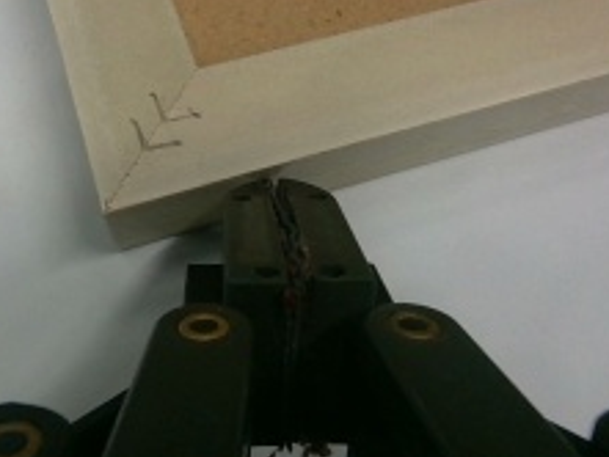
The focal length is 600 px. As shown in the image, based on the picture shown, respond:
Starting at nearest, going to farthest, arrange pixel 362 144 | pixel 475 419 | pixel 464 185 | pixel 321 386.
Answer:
1. pixel 475 419
2. pixel 321 386
3. pixel 362 144
4. pixel 464 185

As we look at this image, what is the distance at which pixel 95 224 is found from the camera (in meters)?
0.111

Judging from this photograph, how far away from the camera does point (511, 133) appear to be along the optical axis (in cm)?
13.2

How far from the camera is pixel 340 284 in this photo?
0.253 ft

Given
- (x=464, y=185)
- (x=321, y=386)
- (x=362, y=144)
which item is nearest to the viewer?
(x=321, y=386)

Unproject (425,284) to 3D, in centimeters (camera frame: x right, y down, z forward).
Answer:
(2.2, 1.1, 11.8)

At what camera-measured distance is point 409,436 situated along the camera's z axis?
2.50 inches

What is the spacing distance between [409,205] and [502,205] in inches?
0.73

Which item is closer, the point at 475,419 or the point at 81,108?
the point at 475,419

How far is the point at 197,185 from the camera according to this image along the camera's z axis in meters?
0.096

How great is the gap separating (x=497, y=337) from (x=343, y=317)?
0.159ft

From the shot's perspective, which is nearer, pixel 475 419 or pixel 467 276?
pixel 475 419

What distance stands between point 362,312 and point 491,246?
2.07 inches

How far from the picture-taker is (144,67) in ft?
0.342

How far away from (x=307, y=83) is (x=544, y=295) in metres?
0.060

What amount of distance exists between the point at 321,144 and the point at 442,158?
0.043 m

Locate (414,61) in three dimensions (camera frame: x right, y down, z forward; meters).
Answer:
(0.021, -0.032, 0.119)

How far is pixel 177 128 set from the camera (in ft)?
0.339

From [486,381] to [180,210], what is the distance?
2.17 inches

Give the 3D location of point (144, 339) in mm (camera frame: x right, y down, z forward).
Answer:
(-29, 20, 105)

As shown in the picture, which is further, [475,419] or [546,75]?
[546,75]

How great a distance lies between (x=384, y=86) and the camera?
11.5 cm

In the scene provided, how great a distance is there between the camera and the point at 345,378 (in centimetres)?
8.1
